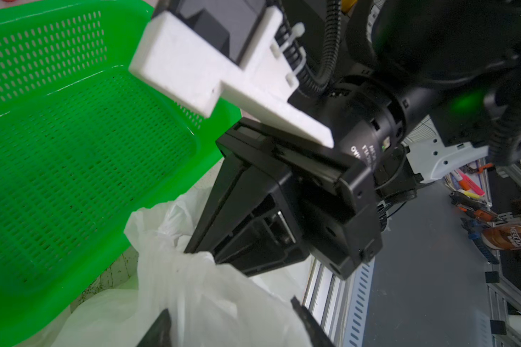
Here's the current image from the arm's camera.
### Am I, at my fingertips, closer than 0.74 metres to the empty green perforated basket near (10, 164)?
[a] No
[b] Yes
[b]

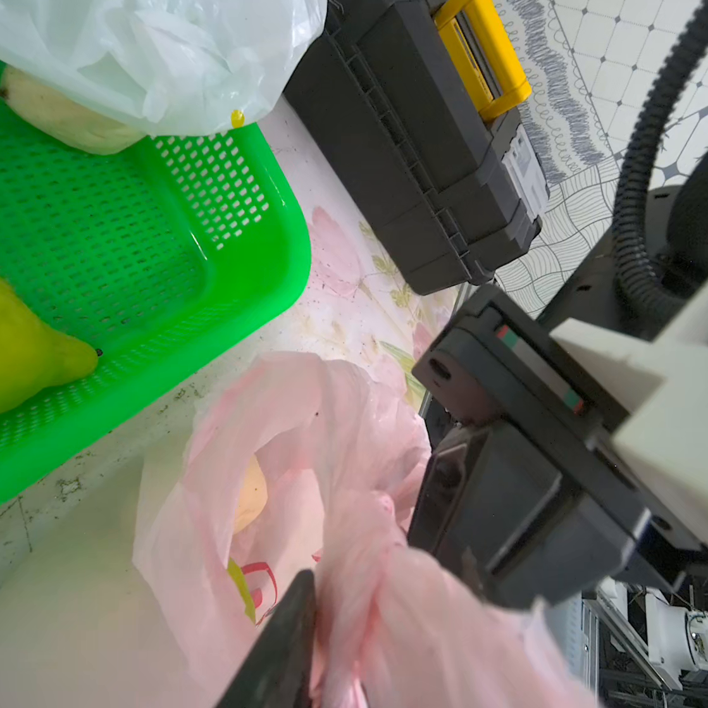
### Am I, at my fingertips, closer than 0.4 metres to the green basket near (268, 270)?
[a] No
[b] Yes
[b]

